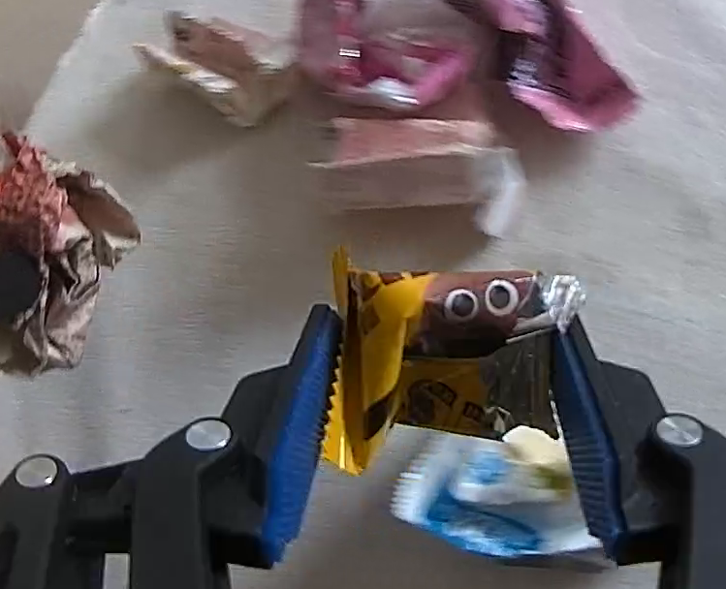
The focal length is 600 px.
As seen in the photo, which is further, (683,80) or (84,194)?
(683,80)

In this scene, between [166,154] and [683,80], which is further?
[166,154]

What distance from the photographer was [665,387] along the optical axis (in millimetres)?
198

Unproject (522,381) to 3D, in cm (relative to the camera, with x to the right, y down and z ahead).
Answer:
(3.0, 1.7, 10.9)

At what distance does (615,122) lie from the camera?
0.747 feet

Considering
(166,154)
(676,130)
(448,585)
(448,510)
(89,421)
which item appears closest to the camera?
(448,510)

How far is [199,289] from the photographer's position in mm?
275

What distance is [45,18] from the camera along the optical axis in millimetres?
500

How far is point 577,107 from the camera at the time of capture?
23.5cm

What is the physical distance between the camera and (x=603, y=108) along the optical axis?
231mm

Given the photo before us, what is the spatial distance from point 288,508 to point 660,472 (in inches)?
2.03

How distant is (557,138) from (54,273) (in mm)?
211

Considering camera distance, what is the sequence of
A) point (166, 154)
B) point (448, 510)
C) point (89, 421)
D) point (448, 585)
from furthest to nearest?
point (166, 154) → point (89, 421) → point (448, 585) → point (448, 510)

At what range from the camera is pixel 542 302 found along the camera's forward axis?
0.107m

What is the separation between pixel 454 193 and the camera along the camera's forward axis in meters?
0.217

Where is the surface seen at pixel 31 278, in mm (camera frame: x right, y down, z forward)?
(-101, 0, 161)

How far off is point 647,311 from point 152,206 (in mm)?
246

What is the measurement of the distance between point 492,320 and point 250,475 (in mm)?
52

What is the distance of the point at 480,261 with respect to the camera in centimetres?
23.9

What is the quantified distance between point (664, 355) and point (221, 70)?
0.838ft

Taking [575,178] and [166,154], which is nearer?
[575,178]

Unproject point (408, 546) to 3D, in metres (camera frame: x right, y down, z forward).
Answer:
(0.014, 0.094, 0.206)

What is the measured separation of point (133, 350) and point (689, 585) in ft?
0.867
